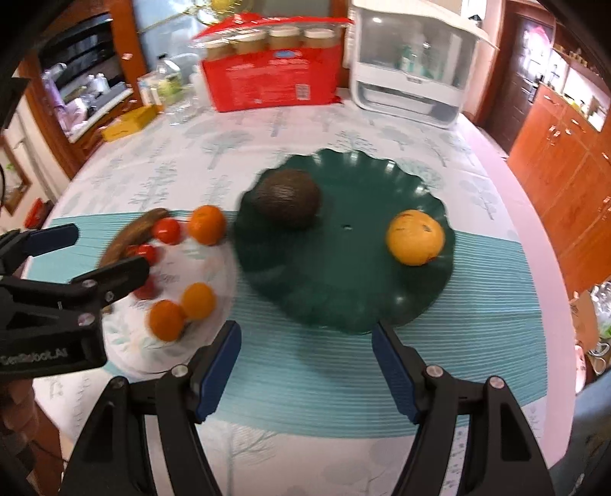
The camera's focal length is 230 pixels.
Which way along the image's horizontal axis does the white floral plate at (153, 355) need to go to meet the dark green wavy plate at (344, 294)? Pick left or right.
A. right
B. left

A.

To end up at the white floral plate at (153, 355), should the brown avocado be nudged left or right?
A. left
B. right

A.

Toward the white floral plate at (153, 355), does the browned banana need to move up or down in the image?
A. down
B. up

A.

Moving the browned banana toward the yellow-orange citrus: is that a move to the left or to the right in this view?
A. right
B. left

A.

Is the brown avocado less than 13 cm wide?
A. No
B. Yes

B.

